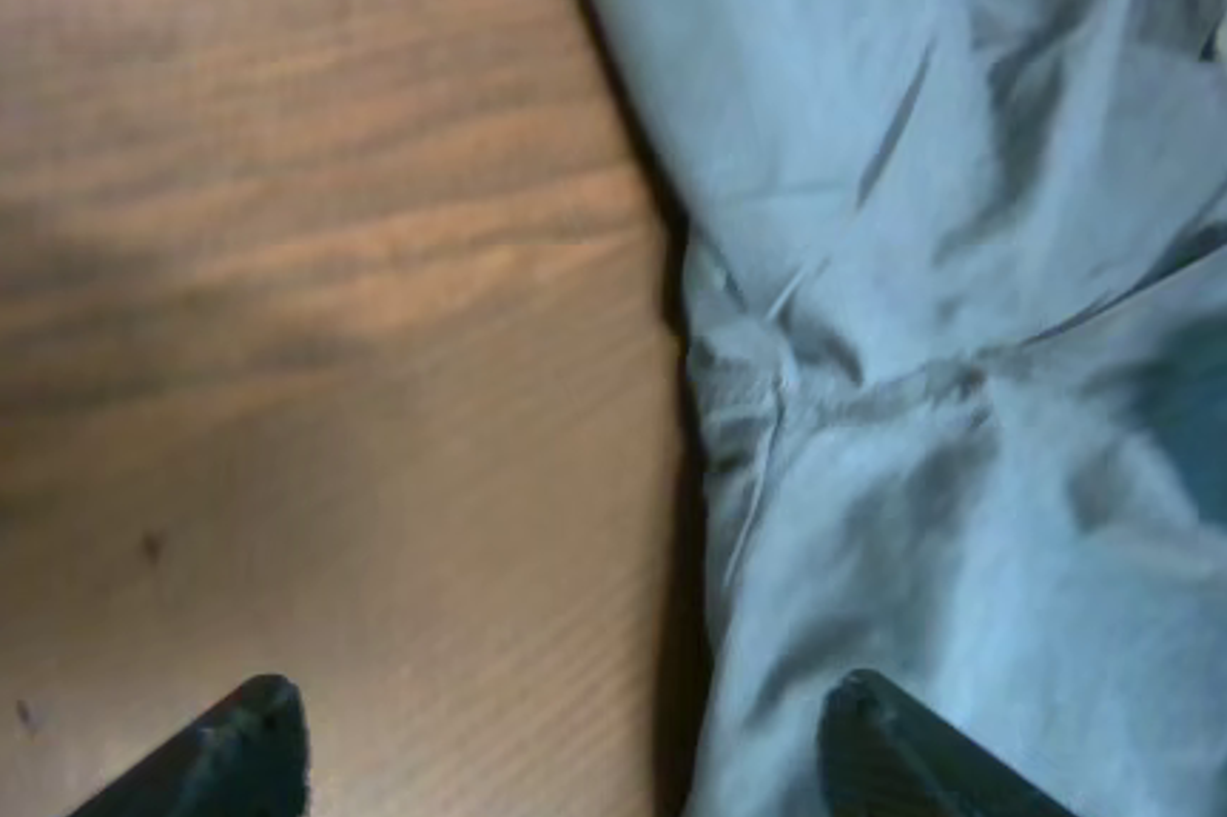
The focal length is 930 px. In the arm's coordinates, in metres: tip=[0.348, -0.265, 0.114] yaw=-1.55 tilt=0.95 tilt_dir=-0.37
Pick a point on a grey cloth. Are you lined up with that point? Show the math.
Grey cloth: at (1077, 288)
Where the gripper would land if lowered straight down: (296, 746)
Gap right in the picture ≈ 0.258 m
Gap up in the picture ≈ 0.163 m
Picture right, in the arm's axes = (cos(yaw), sin(yaw)) = (cos(-1.55), sin(-1.55)) = (0.021, -1.000)
Picture up, in the arm's axes = (-sin(yaw), cos(yaw)) = (1.000, 0.021)
Move = gap right × picture right + gap up × picture up = 0.258 × (0.021, -1.000) + 0.163 × (1.000, 0.021) = (0.168, -0.255) m
Target = tip + move = (0.348, -0.265) + (0.168, -0.255) = (0.516, -0.520) m
Length of the move = √(0.168² + (-0.255)²) = 0.305 m
Lined up (within 0.02 m)? 0.305 ≥ 0.02, so no
